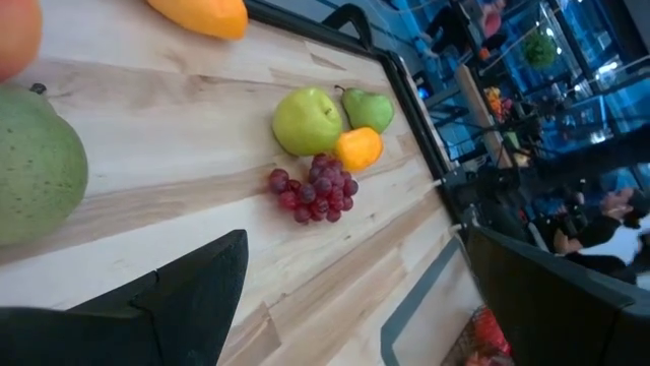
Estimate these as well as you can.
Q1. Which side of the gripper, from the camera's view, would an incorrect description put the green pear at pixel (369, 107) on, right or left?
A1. left

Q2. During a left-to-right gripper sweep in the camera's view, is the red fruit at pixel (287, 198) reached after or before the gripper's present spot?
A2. before

